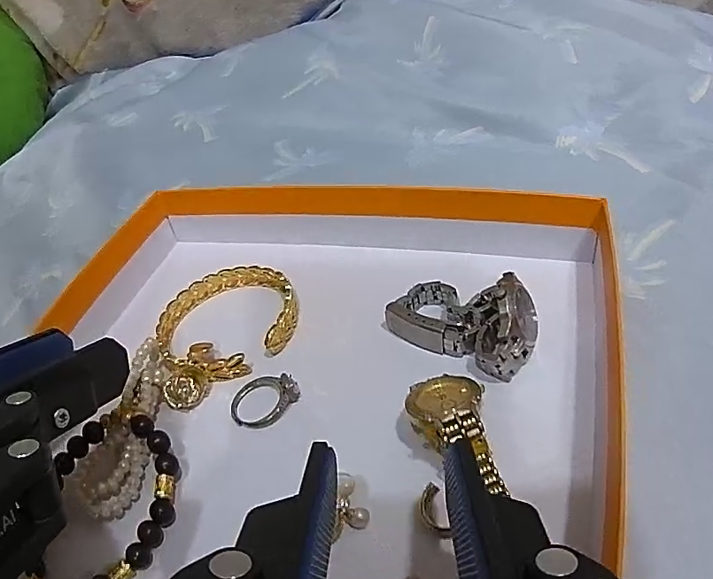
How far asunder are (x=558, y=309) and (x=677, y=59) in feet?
0.679

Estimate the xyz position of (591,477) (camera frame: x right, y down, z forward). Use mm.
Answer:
(67, 53, 140)

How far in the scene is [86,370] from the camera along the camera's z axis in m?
0.140

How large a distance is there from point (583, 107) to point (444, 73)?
8.9cm

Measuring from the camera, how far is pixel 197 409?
7.39 inches

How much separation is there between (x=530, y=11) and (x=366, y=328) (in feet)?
0.855

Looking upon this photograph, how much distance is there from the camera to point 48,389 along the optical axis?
0.124m

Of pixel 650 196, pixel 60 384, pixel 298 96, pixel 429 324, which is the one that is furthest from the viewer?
pixel 298 96

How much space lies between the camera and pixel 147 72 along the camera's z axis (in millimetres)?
453

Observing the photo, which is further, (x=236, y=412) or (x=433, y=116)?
(x=433, y=116)

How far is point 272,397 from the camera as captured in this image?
0.187 meters

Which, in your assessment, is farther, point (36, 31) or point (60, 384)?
point (36, 31)

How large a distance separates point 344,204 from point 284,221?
0.031 m

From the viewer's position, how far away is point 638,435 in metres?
0.148

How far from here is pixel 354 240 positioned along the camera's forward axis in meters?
0.238

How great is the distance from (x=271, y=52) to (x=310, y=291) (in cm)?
26.8

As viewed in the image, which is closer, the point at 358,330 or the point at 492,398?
the point at 492,398

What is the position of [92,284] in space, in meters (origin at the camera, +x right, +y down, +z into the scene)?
(-0.115, -0.003, 0.220)

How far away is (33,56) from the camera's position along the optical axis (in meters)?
0.495

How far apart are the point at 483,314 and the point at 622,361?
0.059 m

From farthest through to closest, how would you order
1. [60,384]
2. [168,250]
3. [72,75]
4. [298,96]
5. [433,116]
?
[72,75] → [298,96] → [433,116] → [168,250] → [60,384]

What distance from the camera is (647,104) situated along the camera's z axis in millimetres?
264

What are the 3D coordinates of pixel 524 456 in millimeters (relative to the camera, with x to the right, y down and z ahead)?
(49, 49, 151)
